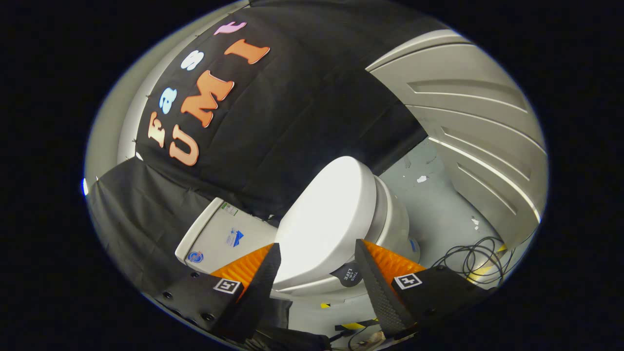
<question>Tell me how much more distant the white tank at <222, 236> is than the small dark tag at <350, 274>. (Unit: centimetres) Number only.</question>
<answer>28.0</answer>
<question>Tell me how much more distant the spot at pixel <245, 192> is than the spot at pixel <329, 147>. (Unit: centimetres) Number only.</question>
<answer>25.8</answer>
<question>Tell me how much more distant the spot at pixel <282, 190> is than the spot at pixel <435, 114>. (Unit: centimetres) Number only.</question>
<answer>105.1</answer>
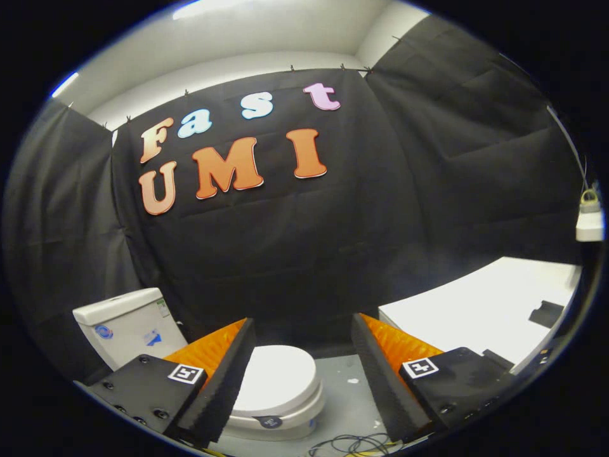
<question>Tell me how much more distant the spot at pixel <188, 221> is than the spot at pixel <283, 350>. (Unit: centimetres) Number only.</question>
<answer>59.5</answer>
